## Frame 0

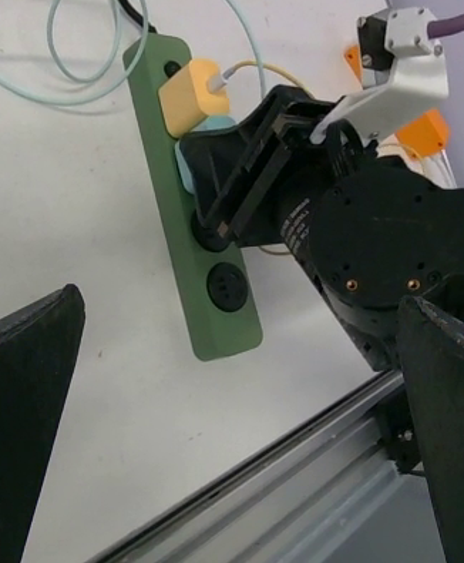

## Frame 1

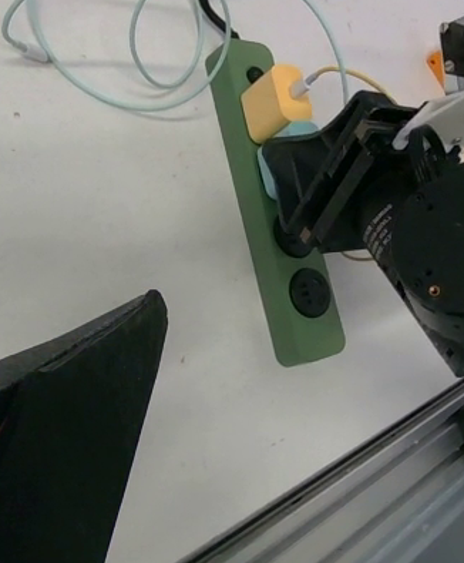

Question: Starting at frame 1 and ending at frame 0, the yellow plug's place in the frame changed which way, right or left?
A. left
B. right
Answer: A. left

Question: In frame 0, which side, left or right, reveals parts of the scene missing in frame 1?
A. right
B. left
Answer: A. right

